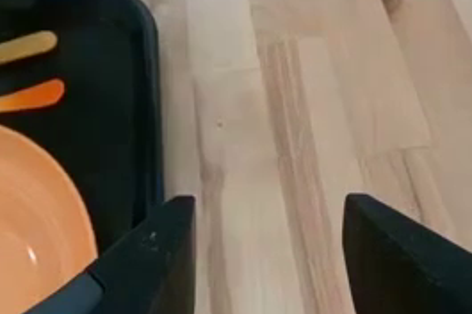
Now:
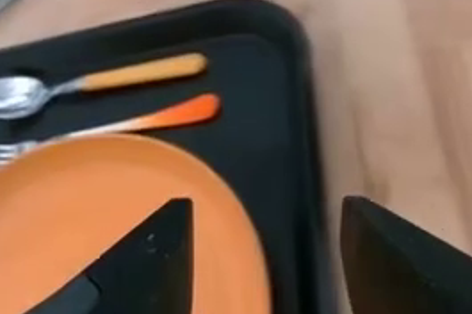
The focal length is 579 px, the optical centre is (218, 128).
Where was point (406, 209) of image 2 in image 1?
[239, 192]
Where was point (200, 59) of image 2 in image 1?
[50, 39]
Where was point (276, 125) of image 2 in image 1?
[121, 112]
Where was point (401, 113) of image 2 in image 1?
[240, 102]
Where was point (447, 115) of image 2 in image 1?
[281, 104]
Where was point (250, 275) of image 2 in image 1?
[82, 258]
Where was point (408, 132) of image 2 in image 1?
[245, 120]
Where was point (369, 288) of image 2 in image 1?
on the gripper
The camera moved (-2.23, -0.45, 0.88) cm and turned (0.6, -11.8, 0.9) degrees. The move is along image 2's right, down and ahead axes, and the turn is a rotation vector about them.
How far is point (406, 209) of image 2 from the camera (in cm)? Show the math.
Match in image 1: (239, 192)
Lens distortion: small
Corrected for the turn = (239, 192) rotated by (-0.6, 11.8, -0.9) degrees = (362, 199)
Disparity in x = 362 - 406 = -44 px
Pixels from centre = 362 - 218 = 144 px
Depth = (focal length * move right - pixels from centre * move ahead) / disparity = (579 * (-2.23) - 144 * 0.88) / (-44) = (-1291.17 - 126.72) / (-44) = -1417.89 / (-44) = 32.2 cm
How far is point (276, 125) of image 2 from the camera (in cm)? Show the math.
Match in image 1: (121, 112)
Lens distortion: small
Corrected for the turn = (121, 112) rotated by (-0.6, 11.8, -0.9) degrees = (241, 119)
Disparity in x = 241 - 276 = -35 px
Pixels from centre = 241 - 218 = 23 px
Depth = (focal length * move right - pixels from centre * move ahead) / disparity = (579 * (-2.23) - 23 * 0.88) / (-35) = (-1291.17 - 20.24) / (-35) = -1311.41 / (-35) = 37.5 cm
